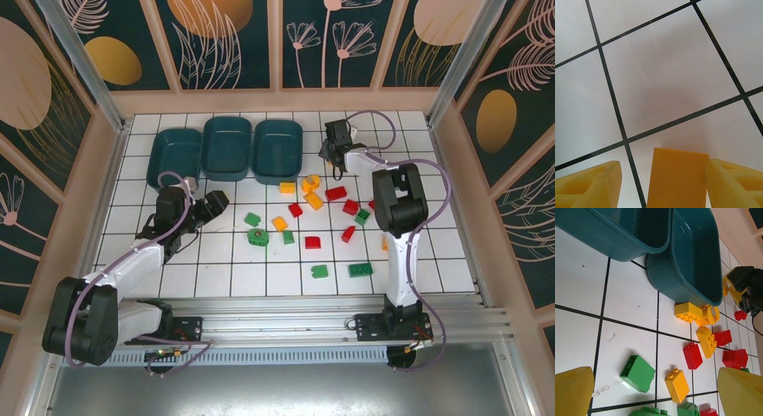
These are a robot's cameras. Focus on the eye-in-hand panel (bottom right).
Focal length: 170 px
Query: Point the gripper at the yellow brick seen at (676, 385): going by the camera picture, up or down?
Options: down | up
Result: down
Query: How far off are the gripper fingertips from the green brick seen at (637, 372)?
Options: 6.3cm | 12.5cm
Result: 12.5cm
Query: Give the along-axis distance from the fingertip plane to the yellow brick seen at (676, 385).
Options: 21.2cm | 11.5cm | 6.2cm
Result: 11.5cm
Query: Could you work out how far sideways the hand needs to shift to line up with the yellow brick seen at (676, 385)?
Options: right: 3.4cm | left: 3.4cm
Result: right: 3.4cm
